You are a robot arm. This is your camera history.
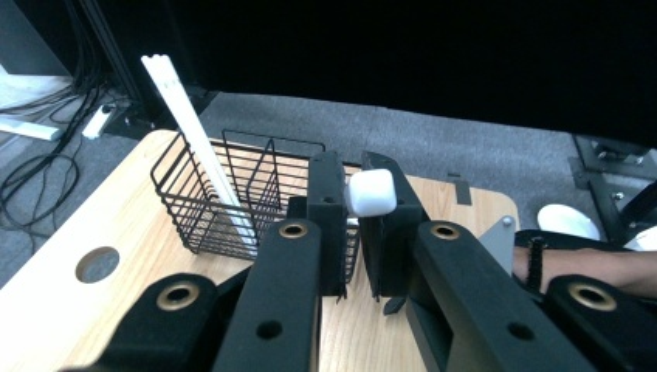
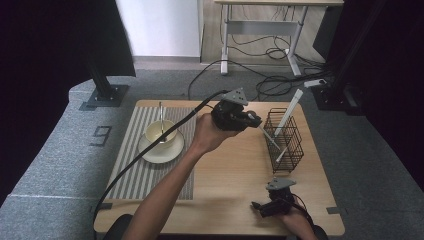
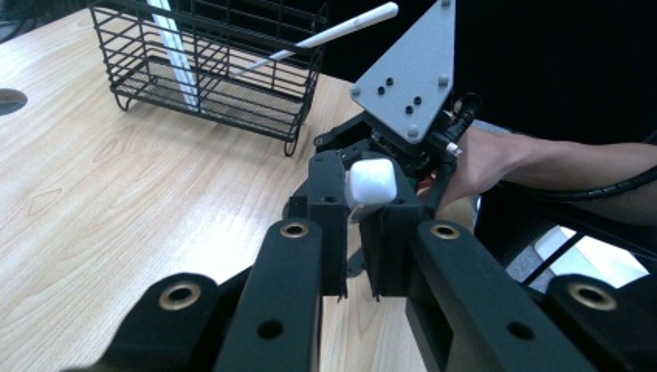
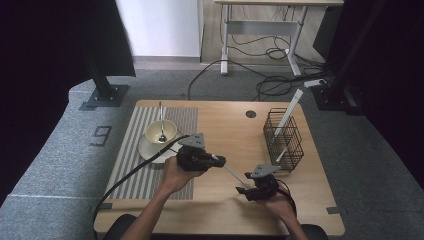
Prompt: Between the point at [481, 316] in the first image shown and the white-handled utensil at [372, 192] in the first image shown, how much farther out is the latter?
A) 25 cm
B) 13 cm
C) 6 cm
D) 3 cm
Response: D) 3 cm

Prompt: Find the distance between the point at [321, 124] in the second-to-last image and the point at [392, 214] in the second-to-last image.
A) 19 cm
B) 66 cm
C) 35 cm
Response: C) 35 cm

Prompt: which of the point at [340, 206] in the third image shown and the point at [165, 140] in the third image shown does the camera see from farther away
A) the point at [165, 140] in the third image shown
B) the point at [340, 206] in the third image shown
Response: A) the point at [165, 140] in the third image shown

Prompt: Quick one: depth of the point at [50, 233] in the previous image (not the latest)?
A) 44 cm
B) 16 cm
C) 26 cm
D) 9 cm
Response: C) 26 cm

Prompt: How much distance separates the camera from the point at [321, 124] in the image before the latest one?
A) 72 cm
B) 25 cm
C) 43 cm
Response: C) 43 cm

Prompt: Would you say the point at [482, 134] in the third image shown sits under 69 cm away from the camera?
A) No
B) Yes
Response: B) Yes

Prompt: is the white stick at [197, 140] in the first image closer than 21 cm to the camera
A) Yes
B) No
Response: B) No

